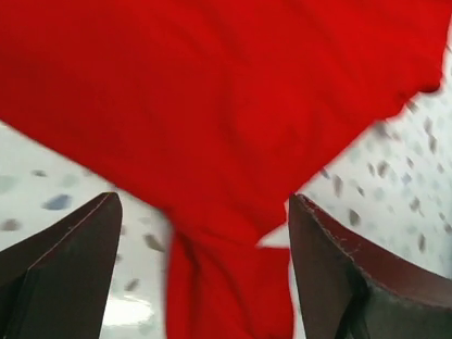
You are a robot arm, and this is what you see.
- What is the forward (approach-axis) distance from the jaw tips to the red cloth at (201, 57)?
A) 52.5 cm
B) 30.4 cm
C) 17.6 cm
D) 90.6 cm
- C)
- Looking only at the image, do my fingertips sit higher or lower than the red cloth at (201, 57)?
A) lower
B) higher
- A)
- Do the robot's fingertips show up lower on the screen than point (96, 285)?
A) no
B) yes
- A)
